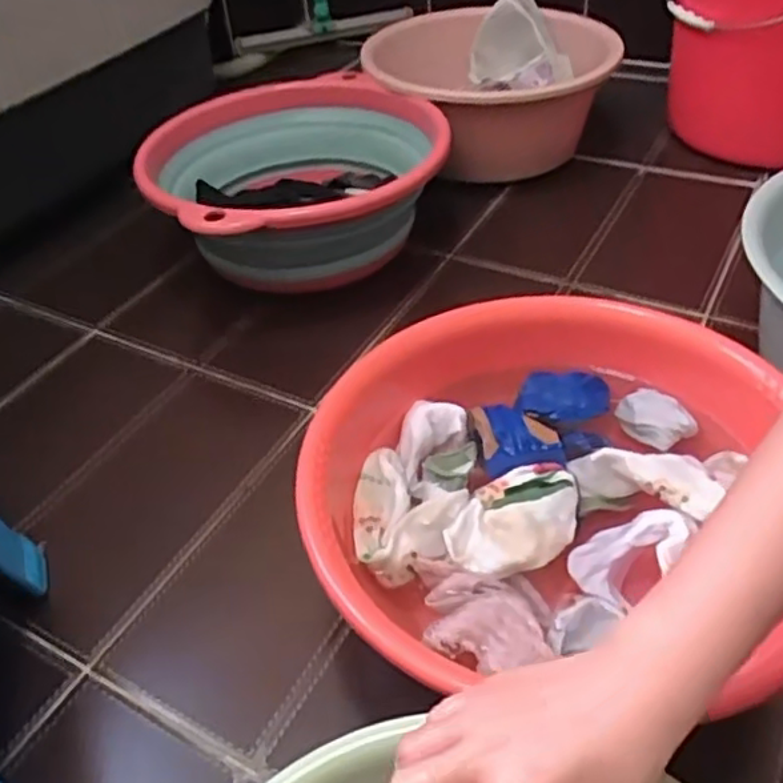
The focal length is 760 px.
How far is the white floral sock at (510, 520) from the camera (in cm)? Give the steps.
Opposite edges: (443, 531), (576, 531)
Physical size ≈ 9.4 cm
Size in the image = 576 - 443 = 133 px
Depth = focal length * physical size / size in the image = 760 * 9.4 / 133 = 53.7 cm
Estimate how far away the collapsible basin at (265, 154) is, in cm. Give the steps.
Opposite edges: (136, 186), (451, 130)
Physical size ≈ 38.0 cm
Size in the image = sqrt((451 - 136)^2 + (186 - 130)^2) = 320 px
Depth = focal length * physical size / size in the image = 760 * 38.0 / 320 = 90.2 cm
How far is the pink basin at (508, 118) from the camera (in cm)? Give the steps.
Opposite edges: (360, 54), (624, 54)
Physical size ≈ 37.3 cm
Size in the image = 624 - 360 = 264 px
Depth = focal length * physical size / size in the image = 760 * 37.3 / 264 = 107.4 cm
